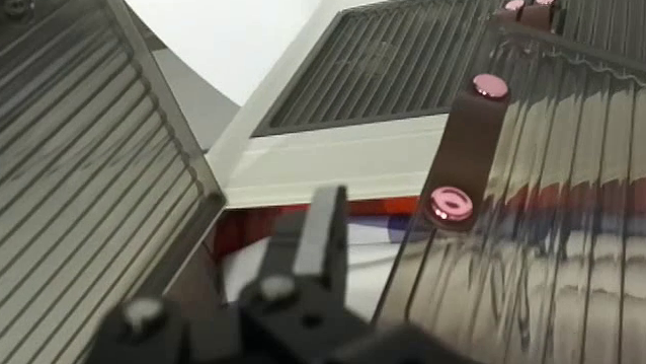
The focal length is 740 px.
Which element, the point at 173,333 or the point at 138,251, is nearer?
the point at 173,333

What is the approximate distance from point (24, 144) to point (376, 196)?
19.4cm

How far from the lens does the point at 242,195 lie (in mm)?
508

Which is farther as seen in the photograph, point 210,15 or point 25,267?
point 210,15

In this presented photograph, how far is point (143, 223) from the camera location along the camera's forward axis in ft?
1.516

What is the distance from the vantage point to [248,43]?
0.848 m

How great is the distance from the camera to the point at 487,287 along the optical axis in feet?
1.068

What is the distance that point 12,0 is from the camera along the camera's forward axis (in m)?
0.389

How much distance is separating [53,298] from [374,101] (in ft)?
0.792

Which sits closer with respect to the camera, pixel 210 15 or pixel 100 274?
pixel 100 274

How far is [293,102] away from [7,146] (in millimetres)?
231

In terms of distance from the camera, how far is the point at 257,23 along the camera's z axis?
82.5cm

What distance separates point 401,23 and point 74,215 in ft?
1.043

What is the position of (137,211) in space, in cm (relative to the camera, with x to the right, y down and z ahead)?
(-10.9, 1.7, 45.8)

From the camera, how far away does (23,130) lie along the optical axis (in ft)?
1.330

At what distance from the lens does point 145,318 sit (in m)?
0.109

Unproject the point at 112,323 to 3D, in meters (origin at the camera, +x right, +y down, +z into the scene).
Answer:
(-0.029, 0.020, 0.111)
